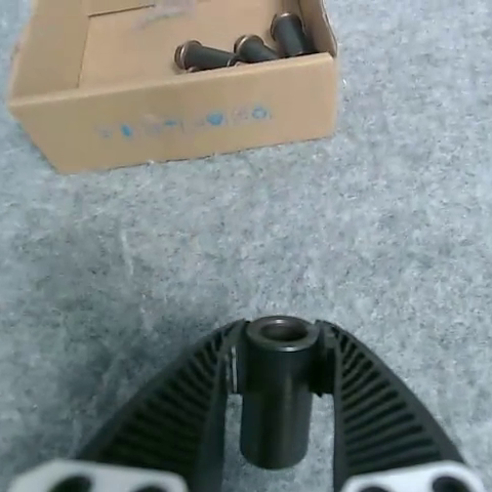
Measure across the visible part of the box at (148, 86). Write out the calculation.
True span ~ 15.0 cm
Endpoints: (10, 86), (338, 86)
Span in pixels = 338 - 10 = 328 px
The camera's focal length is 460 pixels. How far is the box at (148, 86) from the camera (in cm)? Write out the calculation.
Distance = focal length * true span / span in pixels = 460 * 15.0 / 328 = 21.0 cm
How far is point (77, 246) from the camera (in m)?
0.218
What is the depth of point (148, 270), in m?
0.209
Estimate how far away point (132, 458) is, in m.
0.076
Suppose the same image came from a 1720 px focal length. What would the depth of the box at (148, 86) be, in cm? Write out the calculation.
Distance = focal length * true span / span in pixels = 1720 * 15.0 / 328 = 78.7 cm
